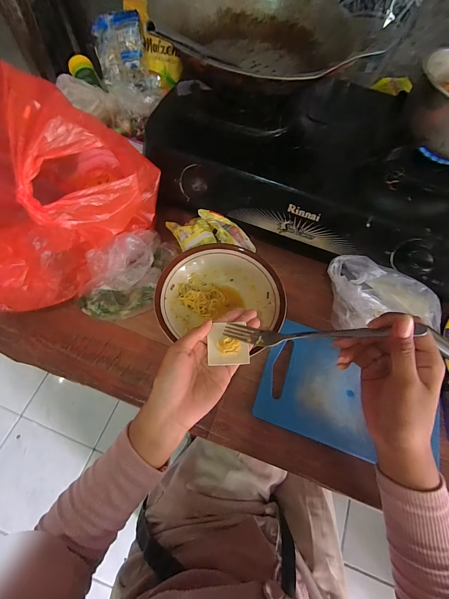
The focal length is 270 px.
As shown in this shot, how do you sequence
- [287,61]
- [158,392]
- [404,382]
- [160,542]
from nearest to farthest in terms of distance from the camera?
[404,382] → [158,392] → [160,542] → [287,61]

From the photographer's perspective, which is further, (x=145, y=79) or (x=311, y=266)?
(x=145, y=79)

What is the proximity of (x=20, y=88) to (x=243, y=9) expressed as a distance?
17.30 inches

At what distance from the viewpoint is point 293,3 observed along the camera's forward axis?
460 millimetres

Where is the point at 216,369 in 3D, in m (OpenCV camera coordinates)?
(-0.009, 0.077, 0.301)

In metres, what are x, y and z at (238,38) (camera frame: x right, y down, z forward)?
(0.024, -0.465, 0.489)

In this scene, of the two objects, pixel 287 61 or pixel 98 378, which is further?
pixel 287 61

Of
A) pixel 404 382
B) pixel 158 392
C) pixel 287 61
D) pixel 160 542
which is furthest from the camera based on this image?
pixel 287 61

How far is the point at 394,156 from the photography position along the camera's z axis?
40.9 centimetres

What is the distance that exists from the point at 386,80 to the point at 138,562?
100.5cm

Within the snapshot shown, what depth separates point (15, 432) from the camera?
97.2cm

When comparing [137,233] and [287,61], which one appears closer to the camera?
[137,233]

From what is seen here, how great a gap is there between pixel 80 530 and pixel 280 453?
228 millimetres

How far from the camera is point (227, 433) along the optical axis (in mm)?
354

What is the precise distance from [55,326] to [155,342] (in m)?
0.142

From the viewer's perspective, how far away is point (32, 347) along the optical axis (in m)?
0.384

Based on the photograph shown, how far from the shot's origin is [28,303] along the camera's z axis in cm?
36.2

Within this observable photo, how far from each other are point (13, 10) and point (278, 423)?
91.6cm

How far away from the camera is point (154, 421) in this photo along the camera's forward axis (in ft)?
0.850

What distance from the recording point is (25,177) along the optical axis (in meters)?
0.244

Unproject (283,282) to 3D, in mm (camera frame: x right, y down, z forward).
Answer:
(98, -29, 454)

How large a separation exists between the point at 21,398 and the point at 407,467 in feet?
3.963

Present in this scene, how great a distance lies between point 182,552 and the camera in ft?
1.158
